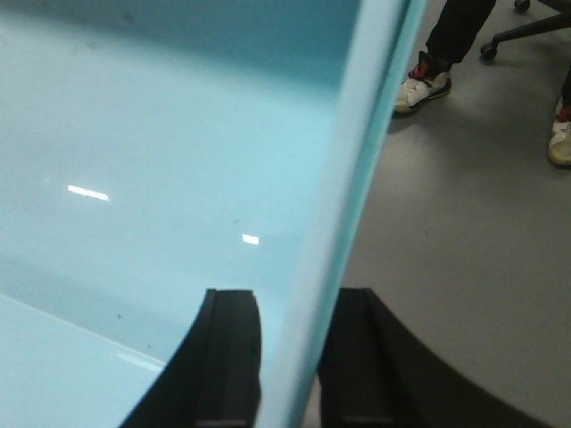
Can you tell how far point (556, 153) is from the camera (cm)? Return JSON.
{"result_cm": 138.1}
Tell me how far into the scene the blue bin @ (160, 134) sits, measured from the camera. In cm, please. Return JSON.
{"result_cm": 21.9}
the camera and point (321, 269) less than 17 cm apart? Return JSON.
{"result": true}
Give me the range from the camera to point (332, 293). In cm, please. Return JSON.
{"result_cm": 9.7}
